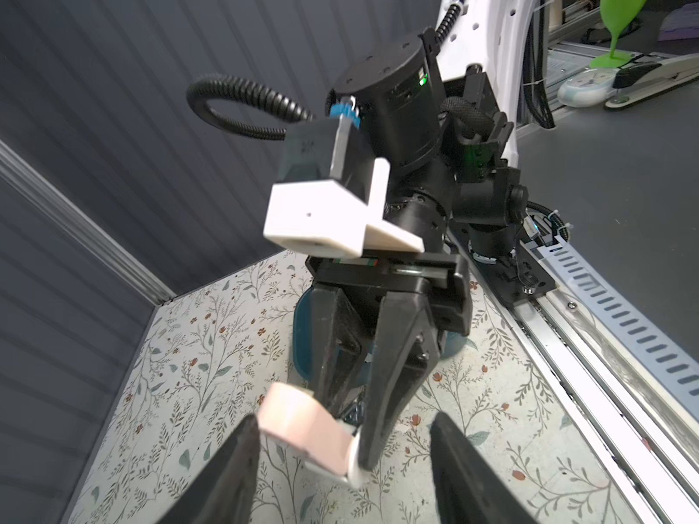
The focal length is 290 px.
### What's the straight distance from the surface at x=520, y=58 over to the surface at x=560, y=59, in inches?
26.3 in

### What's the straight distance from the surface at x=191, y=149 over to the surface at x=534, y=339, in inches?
26.8 in

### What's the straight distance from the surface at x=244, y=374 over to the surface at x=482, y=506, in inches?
19.8 in

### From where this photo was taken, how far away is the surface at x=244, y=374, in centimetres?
50.1 cm

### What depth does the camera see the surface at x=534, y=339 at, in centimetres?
37.2 cm

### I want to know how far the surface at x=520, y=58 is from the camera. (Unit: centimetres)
33.4 cm

